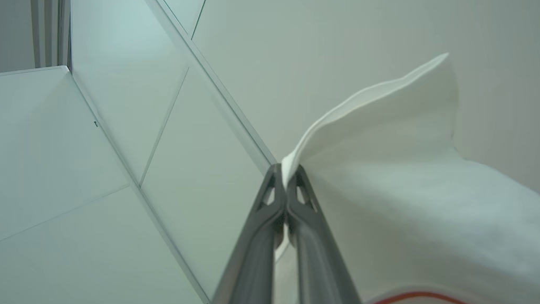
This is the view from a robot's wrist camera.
Estimate the distance that separates the point at (62, 73) and the point at (6, 126). Give it in cm. Roughly is fine.

About 30 cm.

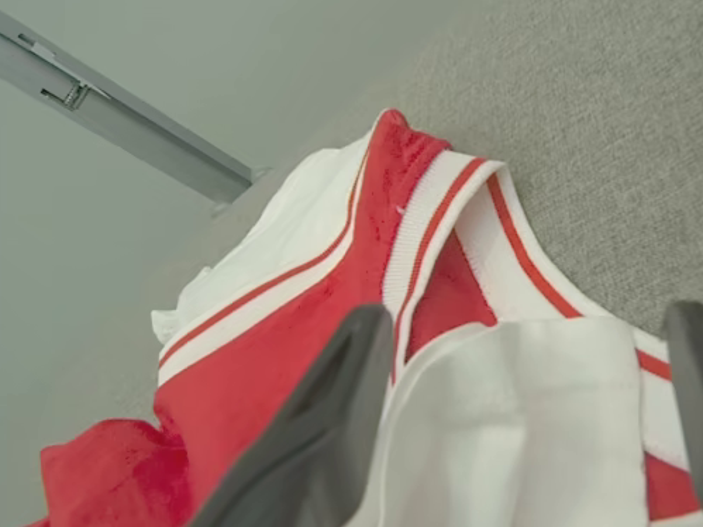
Estimate the distance that separates the point at (55, 285) and the point at (200, 14). Give it in cm. Roughly is fine.

About 49 cm.

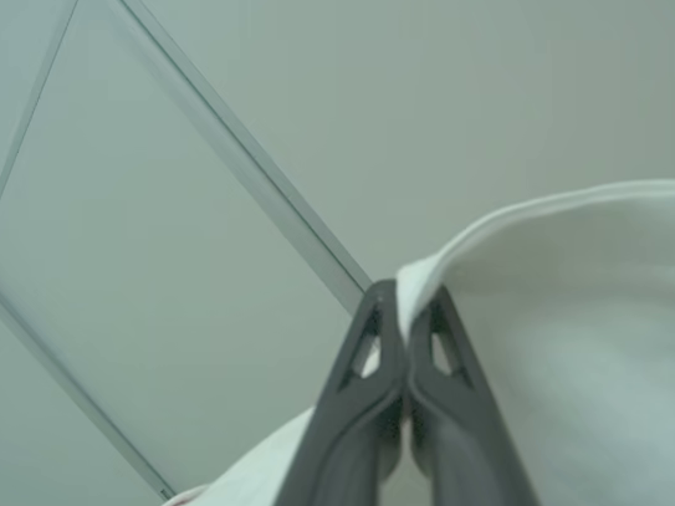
Estimate the distance that separates the point at (475, 80) and the point at (443, 41). Give it in cm. Roughly is fine.

About 5 cm.

